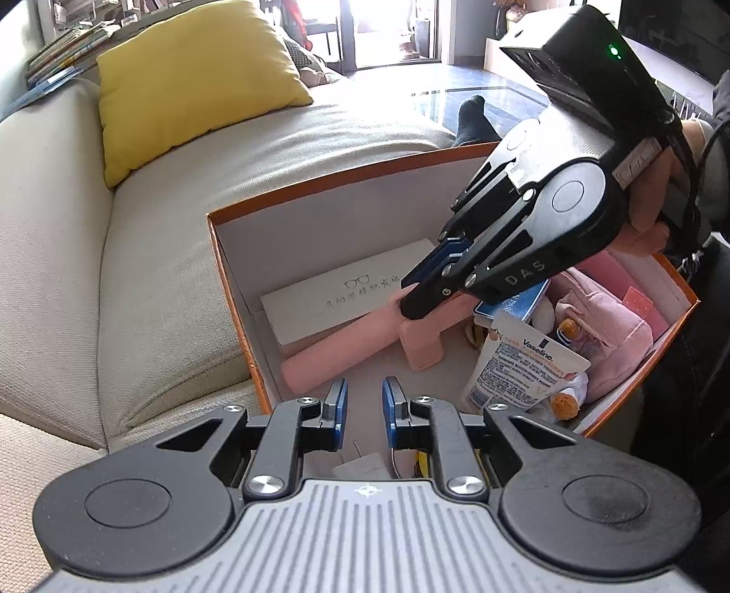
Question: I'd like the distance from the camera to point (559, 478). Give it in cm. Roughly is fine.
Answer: 6 cm

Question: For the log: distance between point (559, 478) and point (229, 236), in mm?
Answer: 214 mm

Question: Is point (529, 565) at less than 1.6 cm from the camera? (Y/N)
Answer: N

